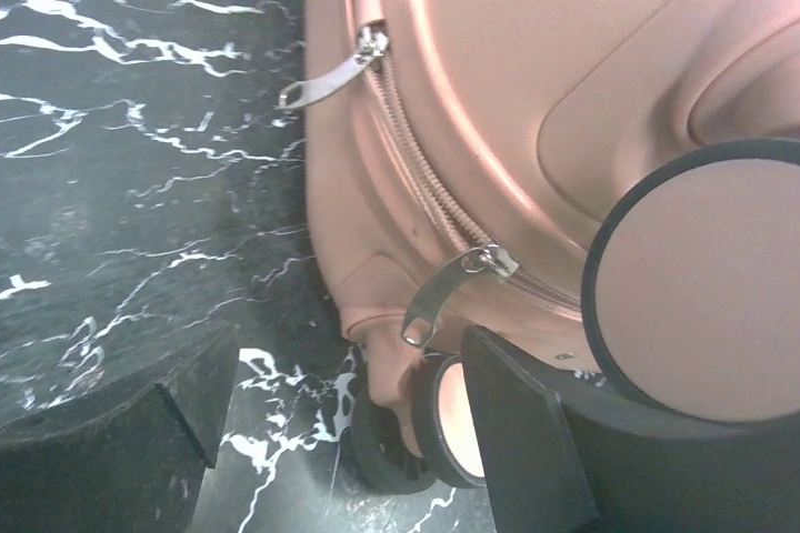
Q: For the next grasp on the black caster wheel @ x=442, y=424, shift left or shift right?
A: right
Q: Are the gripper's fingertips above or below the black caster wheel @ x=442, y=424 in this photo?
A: above
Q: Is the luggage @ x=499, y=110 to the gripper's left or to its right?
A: right
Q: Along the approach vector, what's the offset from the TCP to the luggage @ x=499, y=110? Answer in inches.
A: 1.4
